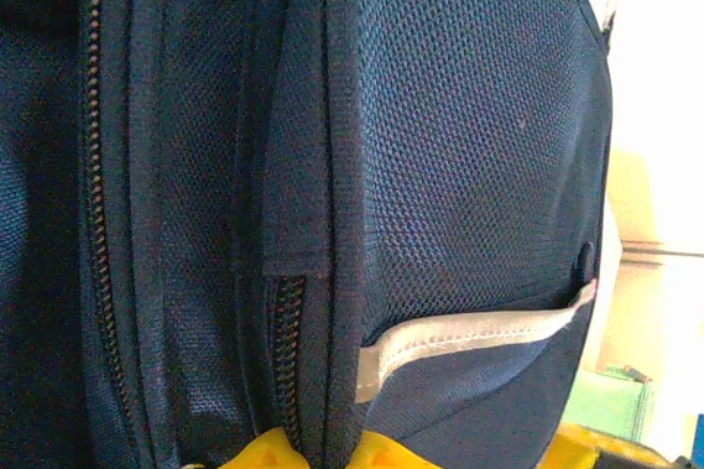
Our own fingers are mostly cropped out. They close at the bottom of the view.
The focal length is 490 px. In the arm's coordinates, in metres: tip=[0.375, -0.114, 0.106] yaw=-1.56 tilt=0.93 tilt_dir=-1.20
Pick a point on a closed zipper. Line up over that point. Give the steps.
Closed zipper: pixel (287, 345)
Going straight down, the gripper lands at: (250, 430)
Offset right in the picture ≈ -0.009 m, after correcting for the viewing angle (in raw pixels, the point is right of the landing spot)
Offset up in the picture ≈ 0.025 m
Picture right, in the arm's axes = (cos(yaw), sin(yaw)) = (cos(-1.56), sin(-1.56)) = (0.011, -1.000)
Picture up, in the arm's axes = (-sin(yaw), cos(yaw)) = (1.000, 0.011)
Move = offset right · picture right + offset up · picture up = -0.009 · (0.011, -1.000) + 0.025 · (1.000, 0.011) = (0.025, 0.009) m
Target = tip + move = (0.375, -0.114) + (0.025, 0.009) = (0.400, -0.105) m
Distance to move = √(0.025² + 0.009²) = 0.027 m
Lined up before moving (within 0.02 m)? 0.027 ≥ 0.02, so no
